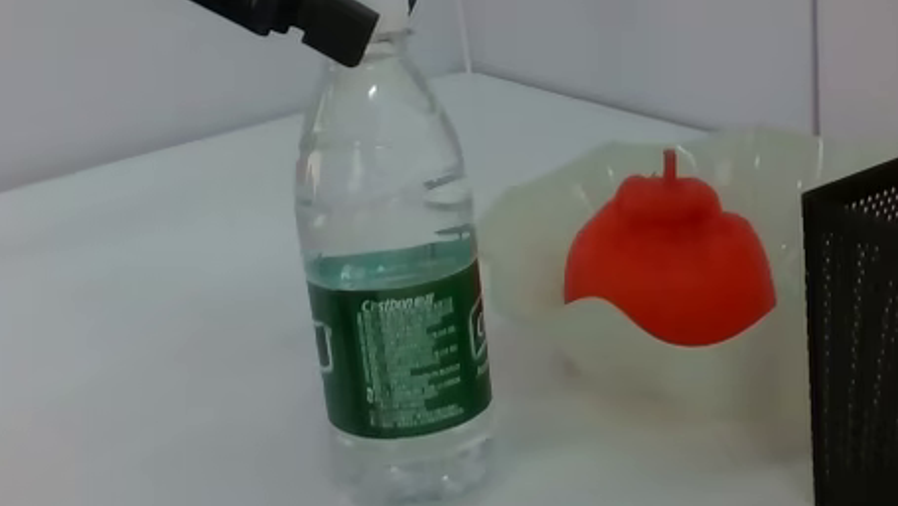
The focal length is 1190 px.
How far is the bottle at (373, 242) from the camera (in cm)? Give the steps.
Actual span ~ 5.7 cm
Opposite edges: (304, 252), (472, 228)
Apparent span = sqrt((472 - 304)**2 + (252 - 228)**2) = 170 px
Distance = focal length * actual span / apparent span = 1190 * 5.7 / 170 = 39.9 cm
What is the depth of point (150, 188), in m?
0.825
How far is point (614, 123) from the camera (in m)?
0.830
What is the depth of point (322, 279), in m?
0.398
